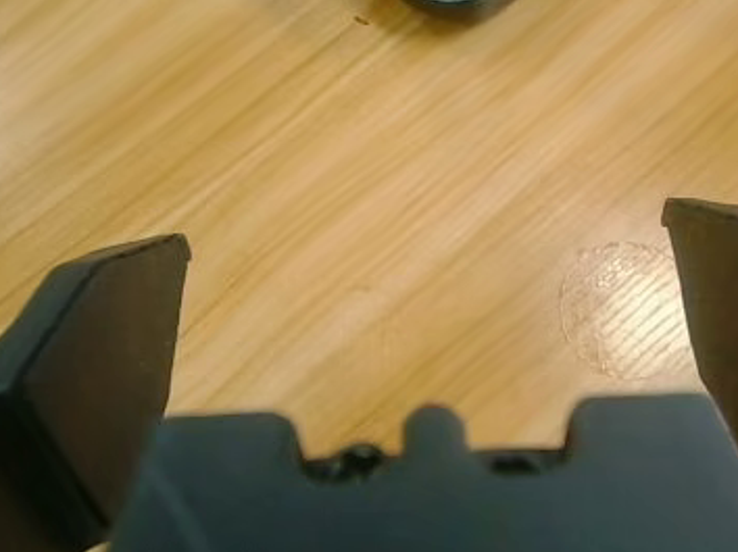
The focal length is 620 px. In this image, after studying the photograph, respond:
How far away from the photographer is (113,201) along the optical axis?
0.923 ft

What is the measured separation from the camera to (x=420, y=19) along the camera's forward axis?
29.0 centimetres

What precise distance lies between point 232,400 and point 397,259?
0.296ft

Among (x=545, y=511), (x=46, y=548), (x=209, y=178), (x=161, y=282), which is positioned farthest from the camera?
(x=209, y=178)

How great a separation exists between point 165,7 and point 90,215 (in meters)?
0.105

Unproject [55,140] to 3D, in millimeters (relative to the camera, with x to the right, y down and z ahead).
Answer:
(-139, -60, 289)

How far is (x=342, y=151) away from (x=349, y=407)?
113 millimetres

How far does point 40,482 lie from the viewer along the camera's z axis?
3.23 inches

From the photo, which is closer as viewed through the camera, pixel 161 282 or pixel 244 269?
pixel 161 282

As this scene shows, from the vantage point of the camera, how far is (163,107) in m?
0.289

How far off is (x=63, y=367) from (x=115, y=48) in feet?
0.833

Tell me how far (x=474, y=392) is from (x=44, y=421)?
19.5 centimetres

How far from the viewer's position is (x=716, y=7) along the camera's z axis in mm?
281

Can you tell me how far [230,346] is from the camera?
0.868 ft

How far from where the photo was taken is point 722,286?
0.320 ft

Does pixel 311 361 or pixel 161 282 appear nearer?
pixel 161 282

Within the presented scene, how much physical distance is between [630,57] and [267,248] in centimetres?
18.8

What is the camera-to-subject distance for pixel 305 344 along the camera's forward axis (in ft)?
0.861

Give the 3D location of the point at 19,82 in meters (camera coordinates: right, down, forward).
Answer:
(-0.158, -0.088, 0.296)

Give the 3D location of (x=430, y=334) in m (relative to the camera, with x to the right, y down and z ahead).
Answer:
(0.026, 0.025, 0.259)

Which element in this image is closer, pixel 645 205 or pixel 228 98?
pixel 645 205

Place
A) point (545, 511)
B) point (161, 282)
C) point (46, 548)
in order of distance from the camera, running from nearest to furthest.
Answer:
point (545, 511) < point (46, 548) < point (161, 282)

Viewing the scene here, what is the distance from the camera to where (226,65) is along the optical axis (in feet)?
0.956
